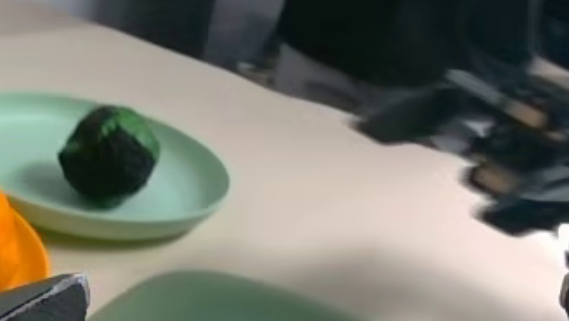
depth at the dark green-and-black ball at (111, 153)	40.6 centimeters.
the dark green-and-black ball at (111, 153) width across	5.9 centimeters.
